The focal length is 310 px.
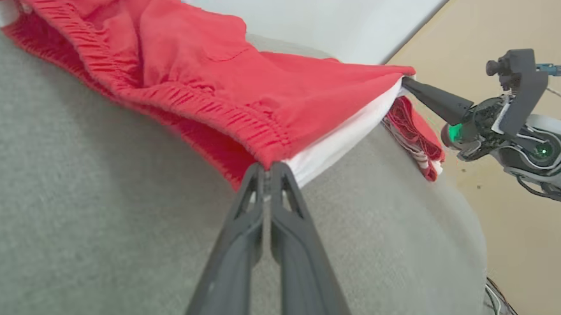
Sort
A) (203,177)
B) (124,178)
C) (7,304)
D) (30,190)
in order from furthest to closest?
(203,177) → (124,178) → (30,190) → (7,304)

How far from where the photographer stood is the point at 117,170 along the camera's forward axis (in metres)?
0.139

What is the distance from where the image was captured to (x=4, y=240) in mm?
96

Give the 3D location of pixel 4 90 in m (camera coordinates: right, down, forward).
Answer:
(-0.122, -0.030, 0.125)

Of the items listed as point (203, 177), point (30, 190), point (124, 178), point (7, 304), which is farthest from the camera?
point (203, 177)

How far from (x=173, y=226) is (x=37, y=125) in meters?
0.074

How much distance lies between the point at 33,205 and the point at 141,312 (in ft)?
0.184

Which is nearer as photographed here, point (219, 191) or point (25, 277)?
point (25, 277)

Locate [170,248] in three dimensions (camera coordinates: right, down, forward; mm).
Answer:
(-48, 40, 135)

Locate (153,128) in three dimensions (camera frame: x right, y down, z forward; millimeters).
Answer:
(-71, -16, 169)

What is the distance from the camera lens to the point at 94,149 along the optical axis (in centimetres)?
13.7

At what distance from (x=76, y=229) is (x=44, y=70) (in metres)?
0.089

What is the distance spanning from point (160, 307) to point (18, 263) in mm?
51

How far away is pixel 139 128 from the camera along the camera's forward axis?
163 millimetres

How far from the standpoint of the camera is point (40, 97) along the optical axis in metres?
0.135

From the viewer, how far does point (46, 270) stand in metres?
0.100

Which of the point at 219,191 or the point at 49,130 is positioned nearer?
the point at 49,130

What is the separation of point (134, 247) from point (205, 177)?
0.058m

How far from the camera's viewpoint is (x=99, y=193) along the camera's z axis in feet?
0.417

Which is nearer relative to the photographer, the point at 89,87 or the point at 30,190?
the point at 30,190

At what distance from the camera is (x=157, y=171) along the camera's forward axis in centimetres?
15.4

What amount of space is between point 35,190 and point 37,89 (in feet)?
0.185

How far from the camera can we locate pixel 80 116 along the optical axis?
0.469 feet
